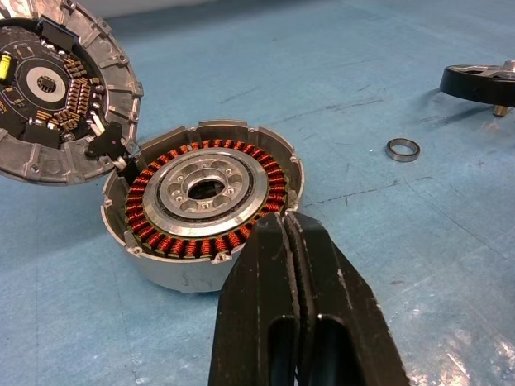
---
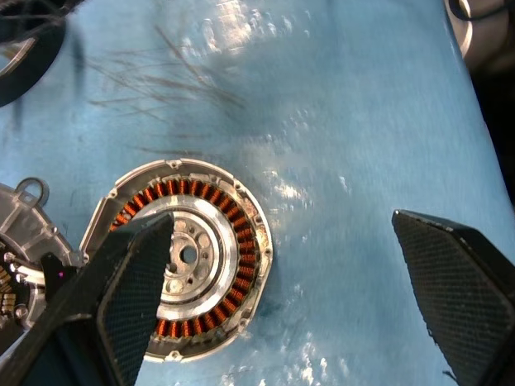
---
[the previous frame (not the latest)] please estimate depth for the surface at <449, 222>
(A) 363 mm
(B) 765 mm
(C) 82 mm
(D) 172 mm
D
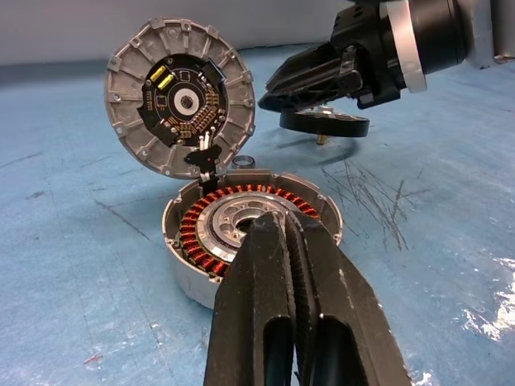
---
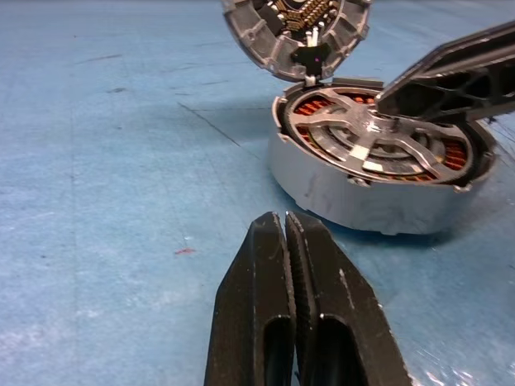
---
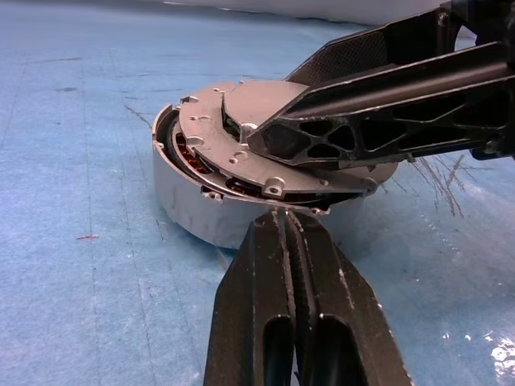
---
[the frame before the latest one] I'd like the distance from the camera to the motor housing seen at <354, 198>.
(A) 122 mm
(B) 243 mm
A
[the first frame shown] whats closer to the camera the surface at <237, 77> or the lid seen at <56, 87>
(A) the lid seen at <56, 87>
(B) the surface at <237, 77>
A
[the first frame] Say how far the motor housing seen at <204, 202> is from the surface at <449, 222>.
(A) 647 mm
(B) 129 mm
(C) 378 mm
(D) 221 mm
B
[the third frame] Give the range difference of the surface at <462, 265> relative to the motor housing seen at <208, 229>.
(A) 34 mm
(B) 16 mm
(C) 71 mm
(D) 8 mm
A
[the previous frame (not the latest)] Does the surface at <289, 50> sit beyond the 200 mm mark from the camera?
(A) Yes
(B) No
B
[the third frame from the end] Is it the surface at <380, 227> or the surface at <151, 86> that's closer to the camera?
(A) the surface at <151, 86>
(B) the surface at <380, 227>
A
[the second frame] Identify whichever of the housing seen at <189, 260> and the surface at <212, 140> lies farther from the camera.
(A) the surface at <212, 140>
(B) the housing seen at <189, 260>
A
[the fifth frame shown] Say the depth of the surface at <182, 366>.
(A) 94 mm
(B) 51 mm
A
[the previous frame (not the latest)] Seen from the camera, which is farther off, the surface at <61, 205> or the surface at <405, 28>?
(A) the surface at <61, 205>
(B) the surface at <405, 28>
B
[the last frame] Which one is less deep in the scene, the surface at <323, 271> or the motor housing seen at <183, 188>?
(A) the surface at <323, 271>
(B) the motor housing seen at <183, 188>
A
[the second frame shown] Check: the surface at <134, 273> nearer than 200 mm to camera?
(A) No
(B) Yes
B
